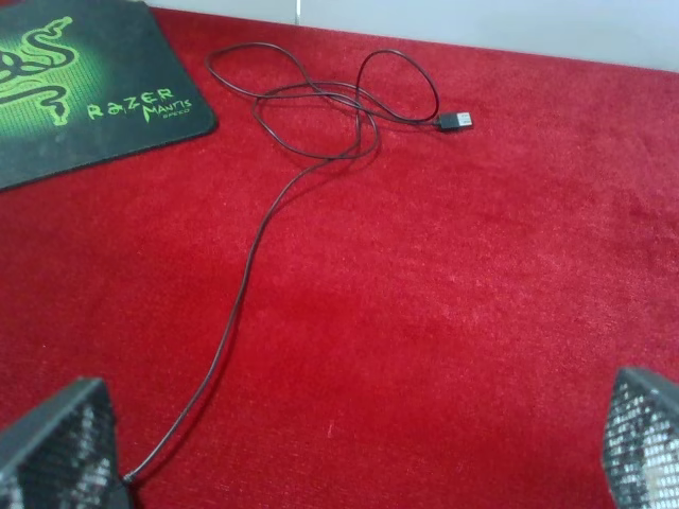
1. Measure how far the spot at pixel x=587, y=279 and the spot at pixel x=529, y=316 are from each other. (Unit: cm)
Best guess: 5.9 cm.
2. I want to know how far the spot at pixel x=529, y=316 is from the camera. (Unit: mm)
Approximately 445 mm.
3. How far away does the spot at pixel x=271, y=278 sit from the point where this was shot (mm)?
450 mm.
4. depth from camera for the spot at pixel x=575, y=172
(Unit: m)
The depth is 0.542 m.
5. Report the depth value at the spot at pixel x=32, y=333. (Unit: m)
Close to 0.410 m.
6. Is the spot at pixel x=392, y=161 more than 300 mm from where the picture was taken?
Yes
